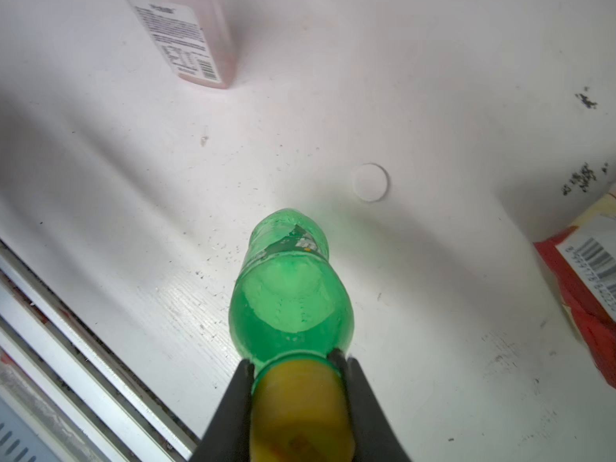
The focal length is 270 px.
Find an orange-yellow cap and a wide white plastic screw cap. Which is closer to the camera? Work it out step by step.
Orange-yellow cap: pixel (301, 420), depth ≈ 6.8 cm
Wide white plastic screw cap: pixel (369, 175), depth ≈ 30.0 cm
Compare the depths: 6.8 < 30.0
Answer: orange-yellow cap
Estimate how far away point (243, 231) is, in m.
0.29
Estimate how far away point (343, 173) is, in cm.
29.9
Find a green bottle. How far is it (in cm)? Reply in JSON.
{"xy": [296, 375], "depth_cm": 7.6}
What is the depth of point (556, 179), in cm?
31.1
